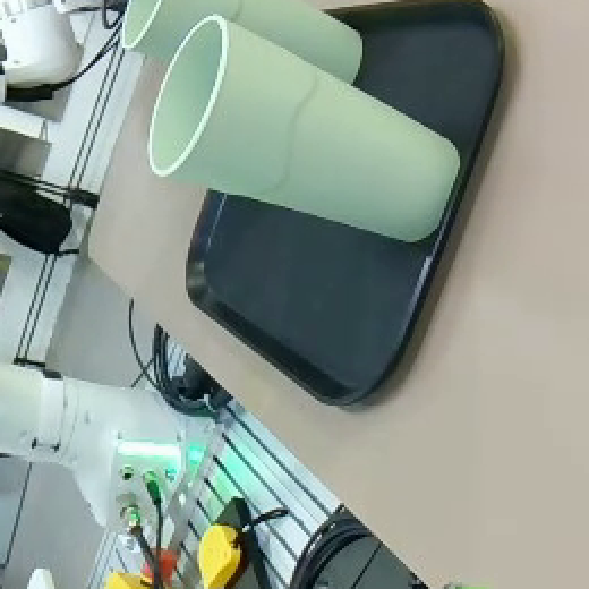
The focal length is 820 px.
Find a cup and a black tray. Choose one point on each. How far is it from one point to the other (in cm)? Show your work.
Cup: at (252, 123), depth ~ 37.4 cm
Black tray: at (322, 297), depth ~ 54.7 cm
Gap in the image plane ~ 8.8 cm
Depth gap = 54.7 - 37.4 = 17.3 cm
Straight-line distance = sqrt(gap in the image plane**2 + depth gap**2) = sqrt(8.8**2 + 17.3**2) = 19.4 cm
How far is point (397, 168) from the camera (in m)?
0.416
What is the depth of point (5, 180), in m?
4.129
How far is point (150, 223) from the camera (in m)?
0.896
